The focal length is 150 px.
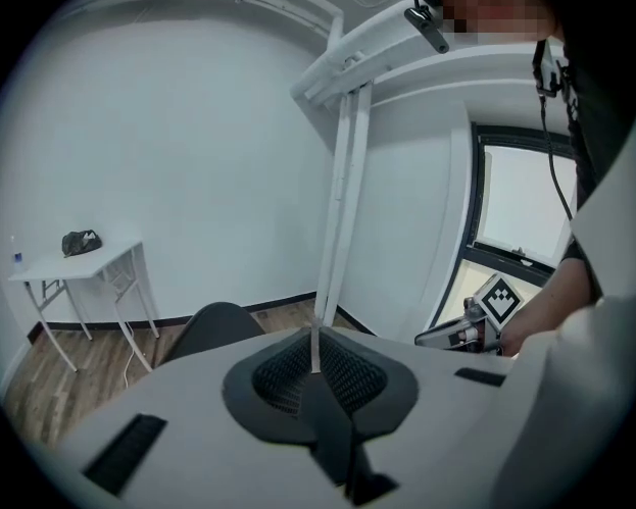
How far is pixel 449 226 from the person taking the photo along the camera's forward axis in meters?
0.702

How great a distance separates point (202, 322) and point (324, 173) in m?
1.494

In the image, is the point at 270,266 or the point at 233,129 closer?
the point at 233,129

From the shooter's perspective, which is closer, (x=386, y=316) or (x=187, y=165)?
(x=187, y=165)

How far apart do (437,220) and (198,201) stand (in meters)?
1.566

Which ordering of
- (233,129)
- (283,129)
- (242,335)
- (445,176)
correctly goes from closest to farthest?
(242,335) → (445,176) → (233,129) → (283,129)

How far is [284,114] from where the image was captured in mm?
1006

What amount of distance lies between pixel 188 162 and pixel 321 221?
48.46 inches

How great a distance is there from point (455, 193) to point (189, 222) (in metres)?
1.698

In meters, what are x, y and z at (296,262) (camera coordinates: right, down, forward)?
(-0.213, 0.082, 1.523)

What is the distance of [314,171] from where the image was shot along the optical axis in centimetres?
133.5

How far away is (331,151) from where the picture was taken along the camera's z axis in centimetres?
136.0

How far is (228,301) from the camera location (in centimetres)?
123.7

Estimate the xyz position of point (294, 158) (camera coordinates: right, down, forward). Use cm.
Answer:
(-20.1, -82.6, 119.2)

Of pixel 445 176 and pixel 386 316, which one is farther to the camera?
pixel 386 316

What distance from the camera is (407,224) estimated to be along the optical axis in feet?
3.039

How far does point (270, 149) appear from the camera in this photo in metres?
1.057

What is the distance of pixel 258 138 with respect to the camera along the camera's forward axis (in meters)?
0.979

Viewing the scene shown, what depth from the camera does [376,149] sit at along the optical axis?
3.347 feet

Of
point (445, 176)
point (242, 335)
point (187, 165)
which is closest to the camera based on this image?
point (242, 335)

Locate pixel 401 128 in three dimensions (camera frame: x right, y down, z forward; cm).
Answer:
(58.8, -89.0, 82.3)

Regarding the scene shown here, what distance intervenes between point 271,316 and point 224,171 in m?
1.297

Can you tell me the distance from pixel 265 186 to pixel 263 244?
0.485 metres
